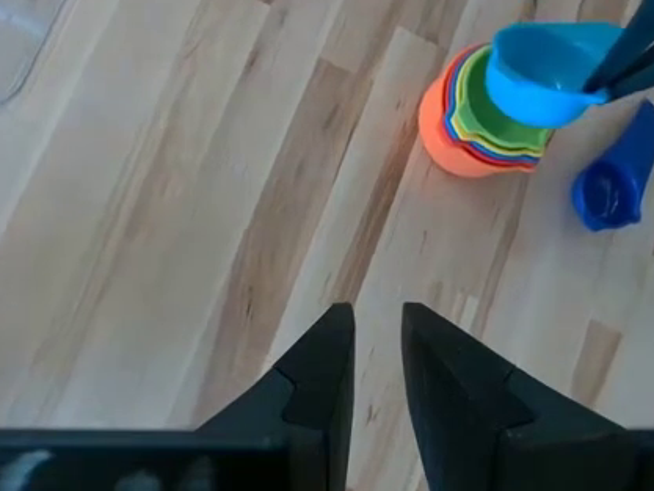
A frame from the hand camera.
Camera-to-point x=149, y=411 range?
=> Roughly 32.2 cm
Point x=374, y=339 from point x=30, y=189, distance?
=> Roughly 24.2 cm
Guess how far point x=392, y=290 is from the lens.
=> Roughly 36.0 cm
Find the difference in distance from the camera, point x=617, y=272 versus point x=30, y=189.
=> Roughly 8.2 cm
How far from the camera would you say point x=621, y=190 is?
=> Roughly 38.7 cm
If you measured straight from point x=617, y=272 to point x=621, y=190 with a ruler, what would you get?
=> Roughly 6.5 cm
